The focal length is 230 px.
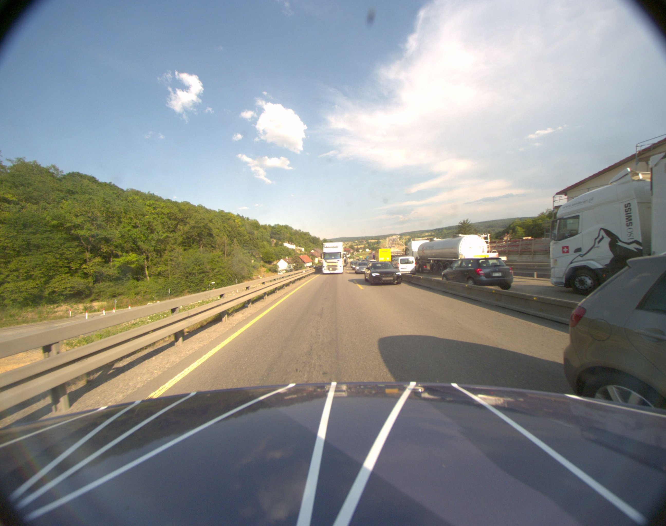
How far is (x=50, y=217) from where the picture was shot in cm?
4167

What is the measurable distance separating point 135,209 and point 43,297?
2325 cm

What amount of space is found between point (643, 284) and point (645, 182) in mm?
9907

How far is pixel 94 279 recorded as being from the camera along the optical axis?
159 feet

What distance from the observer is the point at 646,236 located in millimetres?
6951

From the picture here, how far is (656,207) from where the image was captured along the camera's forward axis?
6.19m

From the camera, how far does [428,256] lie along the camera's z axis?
22.9 metres

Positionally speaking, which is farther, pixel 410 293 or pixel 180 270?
pixel 180 270

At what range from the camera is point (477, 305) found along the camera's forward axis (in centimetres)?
789

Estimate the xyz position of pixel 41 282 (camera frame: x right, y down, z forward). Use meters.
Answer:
(-50.03, 2.97, 40.00)

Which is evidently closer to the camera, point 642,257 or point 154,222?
point 642,257

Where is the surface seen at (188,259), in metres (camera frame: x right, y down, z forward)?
(-38.21, -1.68, 61.18)

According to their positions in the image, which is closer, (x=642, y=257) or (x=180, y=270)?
(x=642, y=257)

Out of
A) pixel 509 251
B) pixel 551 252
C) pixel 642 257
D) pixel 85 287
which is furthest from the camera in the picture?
pixel 85 287

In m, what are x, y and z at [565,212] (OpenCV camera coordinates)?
(8.65, -1.99, 8.76)

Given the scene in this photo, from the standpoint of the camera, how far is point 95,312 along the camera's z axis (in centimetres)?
4458

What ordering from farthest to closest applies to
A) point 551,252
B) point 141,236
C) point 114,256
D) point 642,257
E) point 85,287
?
point 114,256, point 141,236, point 85,287, point 551,252, point 642,257

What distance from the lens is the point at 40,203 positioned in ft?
180

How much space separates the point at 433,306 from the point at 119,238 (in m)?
71.8

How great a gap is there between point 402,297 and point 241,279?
252 ft

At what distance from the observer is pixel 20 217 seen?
4005cm

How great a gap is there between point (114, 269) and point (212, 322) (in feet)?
210

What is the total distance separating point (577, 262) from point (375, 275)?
8590mm
